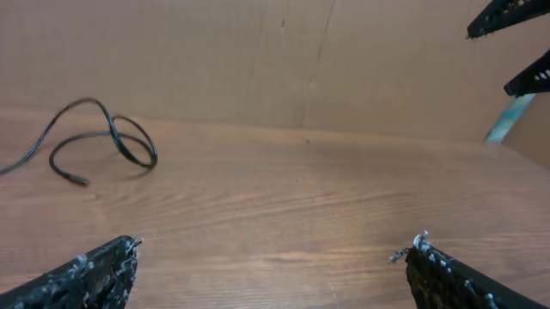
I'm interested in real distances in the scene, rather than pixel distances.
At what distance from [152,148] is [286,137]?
0.29m

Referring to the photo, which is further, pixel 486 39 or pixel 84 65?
pixel 486 39

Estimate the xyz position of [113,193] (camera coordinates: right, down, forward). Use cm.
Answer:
(-23.0, 5.4, 39.2)

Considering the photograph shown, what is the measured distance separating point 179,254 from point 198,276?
38mm

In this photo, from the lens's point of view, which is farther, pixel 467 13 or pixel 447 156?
pixel 447 156

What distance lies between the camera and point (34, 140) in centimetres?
45.7

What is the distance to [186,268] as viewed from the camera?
1.039ft

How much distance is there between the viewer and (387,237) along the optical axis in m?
0.43

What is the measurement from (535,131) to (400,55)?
57.8cm

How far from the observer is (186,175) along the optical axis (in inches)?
18.07

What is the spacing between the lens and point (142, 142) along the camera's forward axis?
512 millimetres

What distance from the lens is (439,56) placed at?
0.72 m

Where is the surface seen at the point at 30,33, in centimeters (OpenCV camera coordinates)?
(-42.3, -21.0, 47.7)

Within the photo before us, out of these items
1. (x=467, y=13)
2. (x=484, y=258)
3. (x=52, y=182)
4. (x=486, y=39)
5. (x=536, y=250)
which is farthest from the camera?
(x=486, y=39)

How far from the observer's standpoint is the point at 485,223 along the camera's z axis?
20.36 inches

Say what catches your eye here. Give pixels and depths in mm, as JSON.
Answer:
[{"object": "brown cardboard wall", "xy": [258, 59], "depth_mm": 603}]

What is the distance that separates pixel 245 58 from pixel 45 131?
0.38 meters

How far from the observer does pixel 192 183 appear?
0.45m
